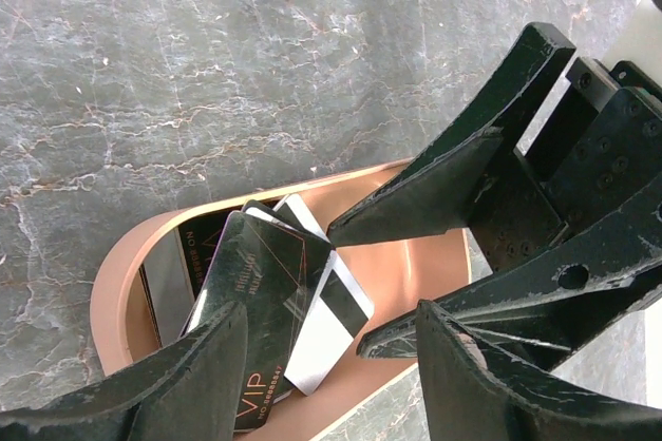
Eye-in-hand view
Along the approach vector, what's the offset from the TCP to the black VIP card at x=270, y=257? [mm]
Approx. 27 mm
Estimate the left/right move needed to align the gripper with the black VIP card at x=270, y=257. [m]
Left by 0.022 m
